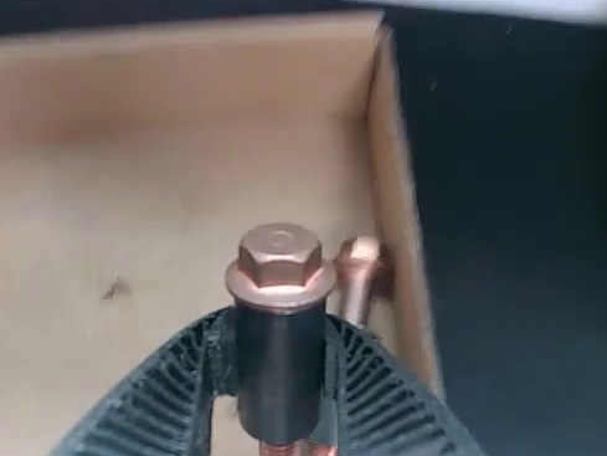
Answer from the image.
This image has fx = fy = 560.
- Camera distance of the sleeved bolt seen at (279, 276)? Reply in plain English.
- About 11 cm from the camera.
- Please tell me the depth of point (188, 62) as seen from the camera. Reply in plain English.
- The camera is 23 cm from point (188, 62).
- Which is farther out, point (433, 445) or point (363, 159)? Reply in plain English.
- Probably point (363, 159).
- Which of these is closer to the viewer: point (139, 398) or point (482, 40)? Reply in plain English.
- Point (139, 398) is closest.
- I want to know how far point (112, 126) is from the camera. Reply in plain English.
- It's 26 cm away.
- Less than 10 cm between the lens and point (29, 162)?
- no
